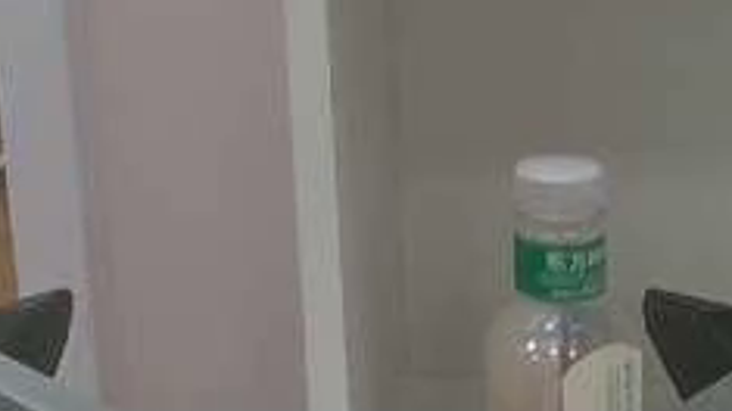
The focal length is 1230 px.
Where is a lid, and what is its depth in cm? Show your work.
Position in the image: (559, 188)
Endpoints: (515, 189), (605, 189)
Apparent size = 605 - 515 = 90 px
Physical size ≈ 3.9 cm
Depth = focal length · physical size / apparent size = 1230 · 3.9 / 90 = 53.3 cm
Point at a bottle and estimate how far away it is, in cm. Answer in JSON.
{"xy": [552, 328], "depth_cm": 53.7}
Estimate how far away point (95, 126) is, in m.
0.814
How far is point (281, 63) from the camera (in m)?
0.780
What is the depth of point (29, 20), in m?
0.797
